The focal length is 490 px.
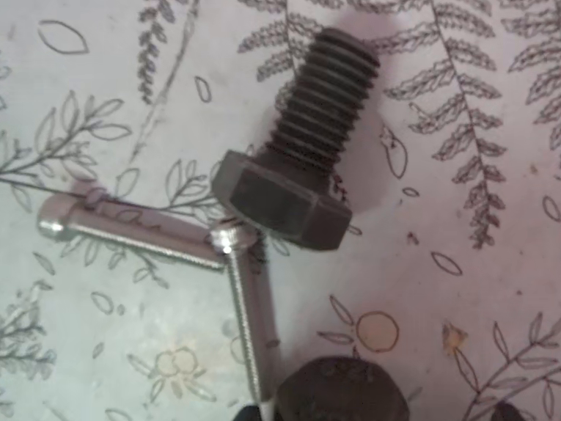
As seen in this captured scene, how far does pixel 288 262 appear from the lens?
0.105m

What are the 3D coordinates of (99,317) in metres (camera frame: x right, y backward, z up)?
(-0.037, -0.117, -0.020)

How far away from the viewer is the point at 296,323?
0.107 m

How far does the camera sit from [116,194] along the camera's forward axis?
0.364 feet

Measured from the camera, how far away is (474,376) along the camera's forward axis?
0.099 meters

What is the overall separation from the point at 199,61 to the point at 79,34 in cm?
2.5

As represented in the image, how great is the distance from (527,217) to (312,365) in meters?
0.052

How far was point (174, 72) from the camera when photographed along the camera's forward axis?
104 mm

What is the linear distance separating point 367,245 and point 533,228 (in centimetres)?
3.4

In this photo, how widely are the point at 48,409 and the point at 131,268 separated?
35 millimetres

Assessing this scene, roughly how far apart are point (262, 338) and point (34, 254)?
0.168ft

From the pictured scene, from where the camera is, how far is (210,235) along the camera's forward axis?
10.2 centimetres

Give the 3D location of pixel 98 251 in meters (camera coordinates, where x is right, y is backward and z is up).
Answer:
(-0.036, -0.114, -0.007)

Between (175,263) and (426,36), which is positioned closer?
(426,36)

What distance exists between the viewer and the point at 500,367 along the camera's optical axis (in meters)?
0.098

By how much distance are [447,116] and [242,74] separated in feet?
0.137

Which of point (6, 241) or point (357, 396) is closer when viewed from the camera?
point (357, 396)

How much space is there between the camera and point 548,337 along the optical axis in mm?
94

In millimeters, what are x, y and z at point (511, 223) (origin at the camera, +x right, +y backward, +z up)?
(46, -92, -2)

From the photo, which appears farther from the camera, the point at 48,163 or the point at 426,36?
the point at 48,163

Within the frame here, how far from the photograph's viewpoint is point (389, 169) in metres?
0.096
